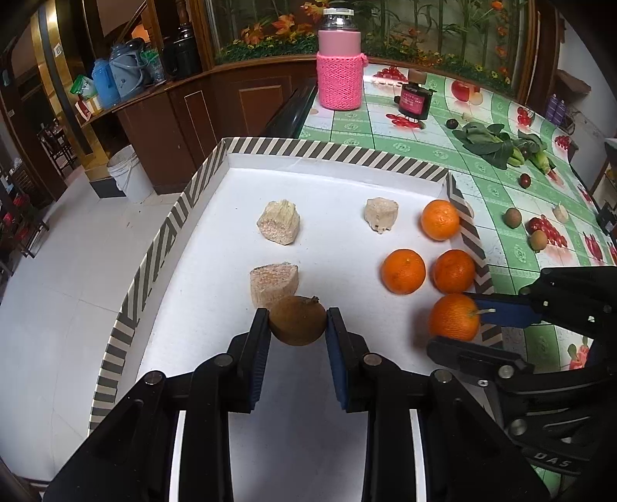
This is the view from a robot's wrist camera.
How far should the jaws open to grab the brown round fruit at column 296, row 317? approx. 1.0 inches
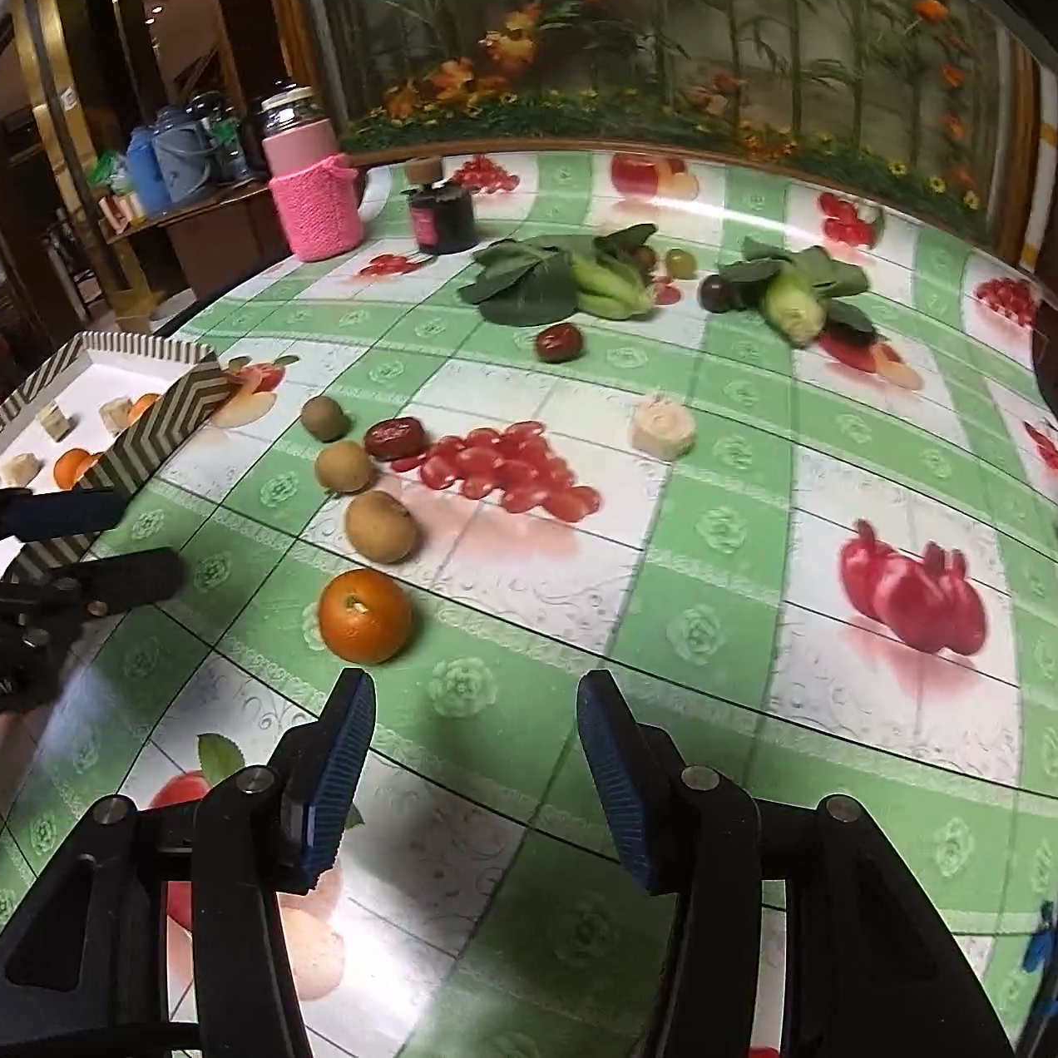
How far should the jaws open to grab the orange at column 364, row 613? approx. 1.2 inches
